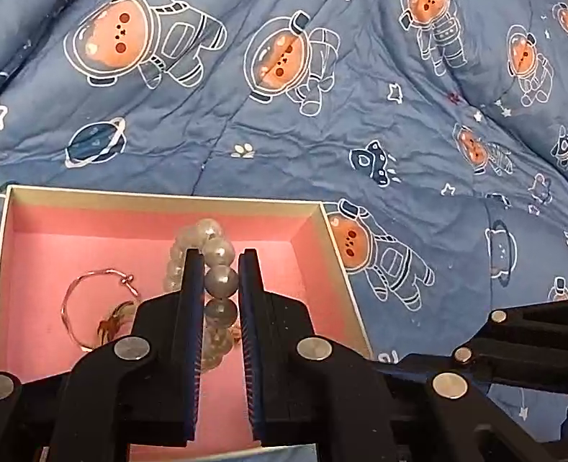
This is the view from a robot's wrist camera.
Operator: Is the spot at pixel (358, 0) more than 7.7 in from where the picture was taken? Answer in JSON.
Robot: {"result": true}
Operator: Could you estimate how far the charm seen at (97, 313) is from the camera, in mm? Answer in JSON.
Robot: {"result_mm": 240}
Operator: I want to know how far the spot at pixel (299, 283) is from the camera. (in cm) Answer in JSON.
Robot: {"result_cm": 31}
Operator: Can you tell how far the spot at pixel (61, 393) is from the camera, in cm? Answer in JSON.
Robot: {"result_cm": 7}
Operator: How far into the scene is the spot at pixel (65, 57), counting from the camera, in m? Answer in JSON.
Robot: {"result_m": 0.25}
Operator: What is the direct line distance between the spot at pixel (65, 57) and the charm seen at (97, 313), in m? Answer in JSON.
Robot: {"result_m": 0.17}
